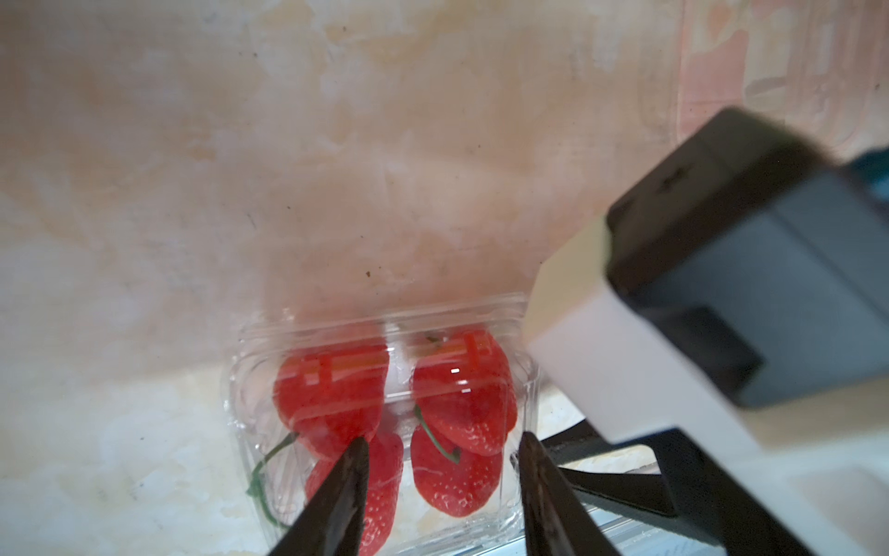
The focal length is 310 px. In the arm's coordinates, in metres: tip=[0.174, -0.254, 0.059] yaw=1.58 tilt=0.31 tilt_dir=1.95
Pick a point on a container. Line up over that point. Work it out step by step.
Container: at (409, 346)
Going straight down, the gripper lands at: (410, 360)
Offset right in the image: about 0.000 m
Offset up in the image: about 0.006 m
Image right, in the arm's axes = (cos(yaw), sin(yaw)) = (cos(1.58), sin(1.58)) = (-0.009, 1.000)
Image up, in the arm's axes = (-sin(yaw), cos(yaw)) = (-1.000, -0.009)
Move = offset right * image right + offset up * image up = 0.000 * (-0.009, 1.000) + 0.006 * (-1.000, -0.009) = (-0.006, 0.000) m
Target = tip + move = (0.174, -0.254) + (-0.006, 0.000) = (0.168, -0.254) m
Length of the move = sqrt((-0.006)^2 + 0.000^2) = 0.006 m
Lined up before moving (within 0.02 m)? 0.006 < 0.02, so yes
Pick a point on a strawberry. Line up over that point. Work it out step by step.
Strawberry: at (378, 518)
Going straight down, the gripper lands at: (410, 360)
Offset right in the image: about -0.020 m
Offset up in the image: about -0.032 m
Image right, in the arm's axes = (cos(yaw), sin(yaw)) = (cos(1.58), sin(1.58)) = (-0.009, 1.000)
Image up, in the arm's axes = (-sin(yaw), cos(yaw)) = (-1.000, -0.009)
Move = offset right * image right + offset up * image up = -0.020 * (-0.009, 1.000) + (-0.032) * (-1.000, -0.009) = (0.032, -0.020) m
Target = tip + move = (0.174, -0.254) + (0.032, -0.020) = (0.206, -0.274) m
Length of the move = sqrt(0.032^2 + (-0.020)^2) = 0.038 m
Lined up before moving (within 0.02 m)? 0.038 >= 0.02, so no
